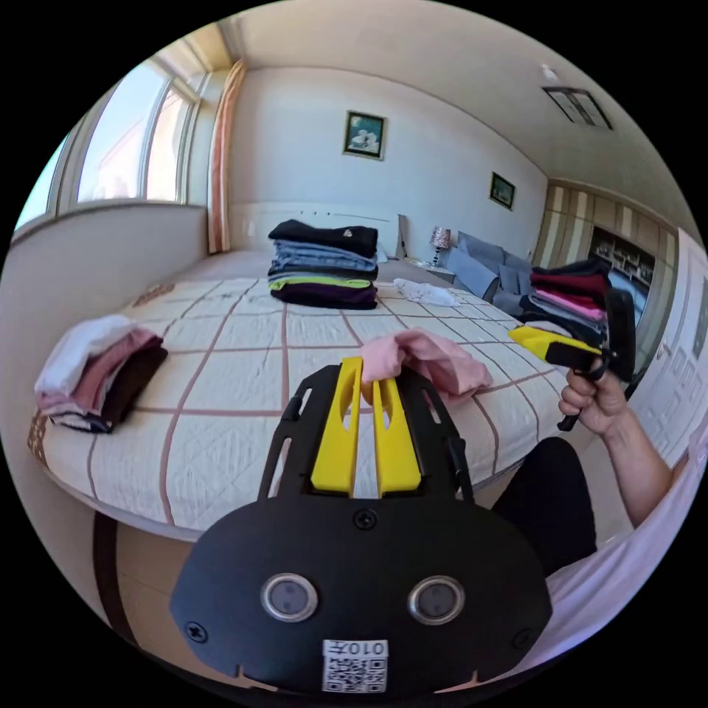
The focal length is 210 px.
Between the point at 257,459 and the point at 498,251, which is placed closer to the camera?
the point at 257,459

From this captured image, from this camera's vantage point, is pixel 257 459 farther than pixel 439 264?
No

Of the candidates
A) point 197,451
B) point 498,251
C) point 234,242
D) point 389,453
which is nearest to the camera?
point 389,453

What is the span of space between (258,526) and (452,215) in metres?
3.12

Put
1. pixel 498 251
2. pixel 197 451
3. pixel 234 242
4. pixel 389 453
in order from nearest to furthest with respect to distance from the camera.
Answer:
pixel 389 453, pixel 197 451, pixel 234 242, pixel 498 251

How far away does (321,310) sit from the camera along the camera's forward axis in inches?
26.24

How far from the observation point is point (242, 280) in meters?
0.90

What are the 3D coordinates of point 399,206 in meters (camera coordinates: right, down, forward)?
(0.490, -1.801, 1.992)

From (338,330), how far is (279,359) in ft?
0.67

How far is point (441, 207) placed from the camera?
81.22 inches

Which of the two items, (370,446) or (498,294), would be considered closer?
(370,446)

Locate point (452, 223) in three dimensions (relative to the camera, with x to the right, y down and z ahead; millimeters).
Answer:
(1248, -1804, 2194)

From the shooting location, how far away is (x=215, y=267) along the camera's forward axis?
3.773 feet

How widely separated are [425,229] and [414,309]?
2.10m

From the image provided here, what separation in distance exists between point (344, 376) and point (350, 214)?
239.4 centimetres

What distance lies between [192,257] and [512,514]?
7.650 feet

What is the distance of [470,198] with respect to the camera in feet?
6.62

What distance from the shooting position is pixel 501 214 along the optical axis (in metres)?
2.18

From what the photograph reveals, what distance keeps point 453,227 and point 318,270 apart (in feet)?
8.38

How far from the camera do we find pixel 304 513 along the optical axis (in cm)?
4.7

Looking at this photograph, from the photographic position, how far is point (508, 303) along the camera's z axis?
77.73 inches

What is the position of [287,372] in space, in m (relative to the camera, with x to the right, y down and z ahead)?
(-0.135, 0.023, 0.387)

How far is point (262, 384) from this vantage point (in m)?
0.35
